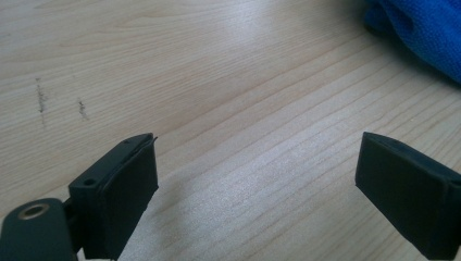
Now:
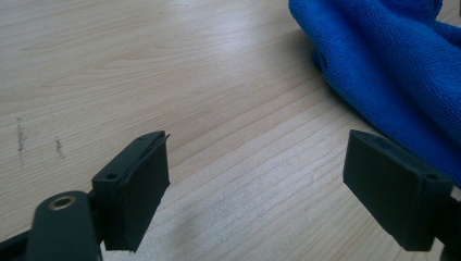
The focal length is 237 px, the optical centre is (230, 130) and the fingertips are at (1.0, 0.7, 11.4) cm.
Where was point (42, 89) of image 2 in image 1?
[60, 48]
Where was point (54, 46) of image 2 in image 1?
[70, 3]
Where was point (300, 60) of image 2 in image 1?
[343, 17]
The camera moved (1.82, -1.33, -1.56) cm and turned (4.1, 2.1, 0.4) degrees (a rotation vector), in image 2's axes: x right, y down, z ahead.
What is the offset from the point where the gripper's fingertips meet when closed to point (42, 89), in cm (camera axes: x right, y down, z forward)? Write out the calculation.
Same point in image 1: (60, 48)
Lens distortion: small
Corrected for the turn = (60, 48) rotated by (-4.1, -2.1, -0.4) degrees = (50, 66)
Disparity in y = 66 − 89 = -23 px
Pixels from centre = 66 − 130 = -64 px
Depth = (focal length × move down − pixels from centre × move ahead) / disparity = (237 × (-1.33) − (-64) × (-1.56)) / (-23) = (-315.21 − 99.84) / (-23) = -415.05 / (-23) = 18.0 cm
Right of the camera ≈ -14.5 cm
Down from the camera ≈ -3.1 cm
From the fingertips = (right, down, depth) − fingertips = (-14.5, -3.1, 18.0) − (1.0, 0.7, 11.4) = (-15.5, -3.8, 6.6) cm
Between the fingers? no
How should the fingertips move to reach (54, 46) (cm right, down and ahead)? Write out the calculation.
Same point in image 1: (70, 3)
Lens distortion: small
Corrected for the turn = (70, 3) rotated by (-4.1, -2.1, -0.4) degrees = (62, 22)
Disparity in y = 22 − 46 = -24 px
Pixels from centre = 22 − 130 = -108 px
Depth = (focal length × move down − pixels from centre × move ahead) / disparity = (237 × (-1.33) − (-108) × (-1.56)) / (-24) = (-315.21 − 168.48) / (-24) = -483.69 / (-24) = 20.2 cm
Right of the camera ≈ -15.2 cm
Down from the camera ≈ -7.3 cm
From the fingertips = (right, down, depth) − fingertips = (-15.2, -7.3, 20.2) − (1.0, 0.7, 11.4) = (-16.2, -8.0, 8.8) cm
Between the fingers? no
